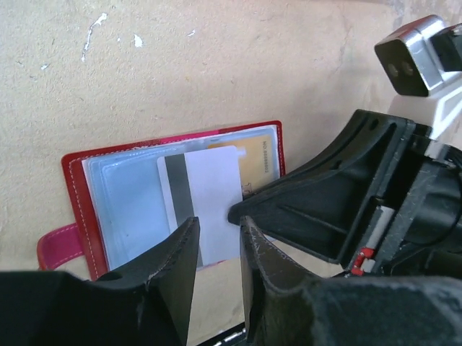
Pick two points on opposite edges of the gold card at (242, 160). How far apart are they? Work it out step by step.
Actual size ≈ 4.2 cm
Opposite edges: (239, 139), (248, 193)
Size in the image = √((248 − 239)² + (193 − 139)²) = 55 px
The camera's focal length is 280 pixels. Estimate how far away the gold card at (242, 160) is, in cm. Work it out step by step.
Depth = focal length × actual size / size in the image = 280 × 4.2 / 55 = 21.4 cm
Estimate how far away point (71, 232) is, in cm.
16.5
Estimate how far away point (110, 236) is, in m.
0.17
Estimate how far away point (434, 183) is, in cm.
17.1
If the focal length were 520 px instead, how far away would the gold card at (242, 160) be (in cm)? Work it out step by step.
Depth = focal length × actual size / size in the image = 520 × 4.2 / 55 = 39.7 cm
